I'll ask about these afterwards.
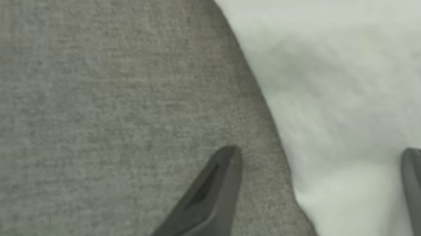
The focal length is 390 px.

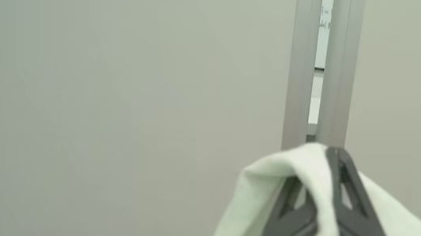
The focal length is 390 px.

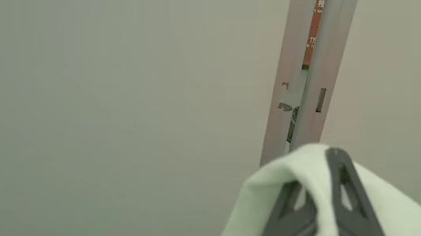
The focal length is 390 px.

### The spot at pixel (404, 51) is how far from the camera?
467 millimetres.

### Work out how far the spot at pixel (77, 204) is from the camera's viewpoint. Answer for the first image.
88 millimetres.

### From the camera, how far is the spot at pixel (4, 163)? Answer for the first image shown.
92 millimetres.

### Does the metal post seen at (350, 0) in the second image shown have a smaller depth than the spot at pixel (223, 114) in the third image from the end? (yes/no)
No.

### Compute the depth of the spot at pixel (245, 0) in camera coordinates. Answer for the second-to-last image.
446 millimetres.

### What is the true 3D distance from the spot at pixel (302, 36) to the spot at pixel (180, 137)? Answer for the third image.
192 millimetres.

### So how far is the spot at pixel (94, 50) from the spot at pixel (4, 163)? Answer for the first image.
33 millimetres.

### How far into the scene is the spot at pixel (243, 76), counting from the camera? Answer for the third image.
471 millimetres.

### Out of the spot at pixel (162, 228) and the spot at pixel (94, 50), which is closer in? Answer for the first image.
The spot at pixel (162, 228).

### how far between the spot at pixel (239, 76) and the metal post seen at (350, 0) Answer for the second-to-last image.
164 millimetres.

